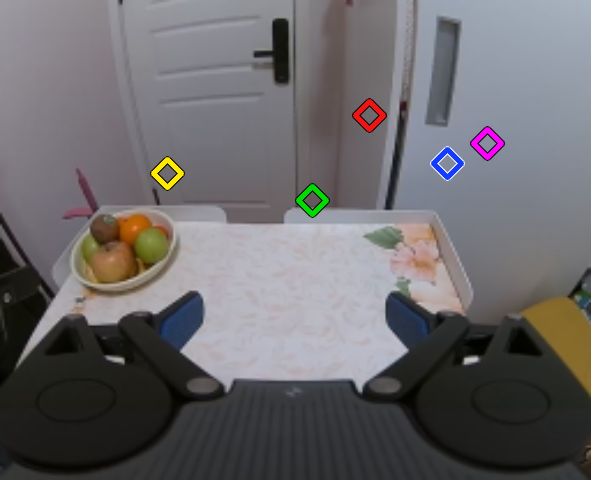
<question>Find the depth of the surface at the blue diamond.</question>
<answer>21.4 inches</answer>
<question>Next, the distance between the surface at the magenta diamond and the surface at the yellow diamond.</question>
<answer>56.7 inches</answer>
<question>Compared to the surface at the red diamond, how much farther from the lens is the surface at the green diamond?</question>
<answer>36.0 inches</answer>
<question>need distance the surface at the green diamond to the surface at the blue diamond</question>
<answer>41.3 inches</answer>
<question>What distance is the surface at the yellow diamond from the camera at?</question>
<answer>58.6 inches</answer>
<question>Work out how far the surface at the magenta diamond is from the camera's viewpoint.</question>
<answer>20.0 inches</answer>
